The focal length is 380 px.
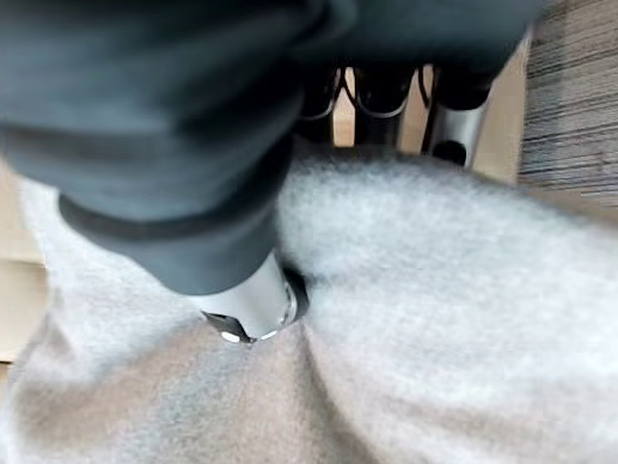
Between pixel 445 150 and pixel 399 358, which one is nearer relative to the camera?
pixel 399 358

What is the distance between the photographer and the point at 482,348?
0.297 feet

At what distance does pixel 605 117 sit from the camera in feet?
1.90

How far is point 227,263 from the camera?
0.07 metres

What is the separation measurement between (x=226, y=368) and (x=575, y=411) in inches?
3.40

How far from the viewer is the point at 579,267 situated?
0.283 ft

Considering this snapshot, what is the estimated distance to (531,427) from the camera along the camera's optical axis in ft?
0.29

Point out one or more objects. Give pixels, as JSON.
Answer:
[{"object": "fabric", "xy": [410, 380]}]

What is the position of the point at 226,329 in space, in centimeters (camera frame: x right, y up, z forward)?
(-2.0, -2.3, 8.8)

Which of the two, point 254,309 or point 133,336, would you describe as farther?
point 133,336

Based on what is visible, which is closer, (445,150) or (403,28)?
(403,28)

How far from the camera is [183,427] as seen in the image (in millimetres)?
95

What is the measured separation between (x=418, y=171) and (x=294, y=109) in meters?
0.04

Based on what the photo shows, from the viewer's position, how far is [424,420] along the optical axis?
0.09 m

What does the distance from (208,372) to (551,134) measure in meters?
0.69

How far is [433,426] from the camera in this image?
91 mm

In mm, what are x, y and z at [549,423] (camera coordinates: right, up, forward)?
(56, -45, 87)

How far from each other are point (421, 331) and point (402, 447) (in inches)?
1.17
